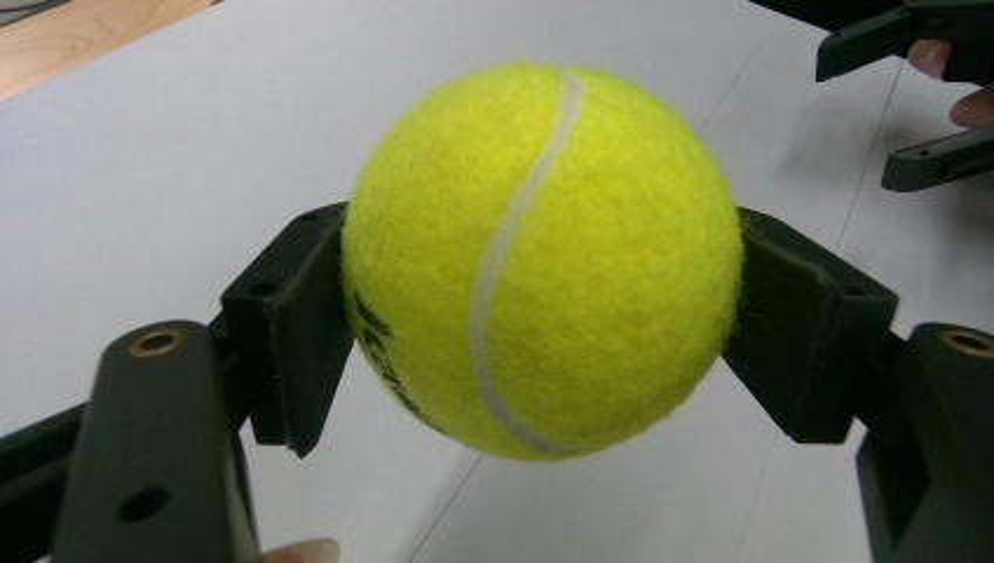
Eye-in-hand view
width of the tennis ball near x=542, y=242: 5.3cm
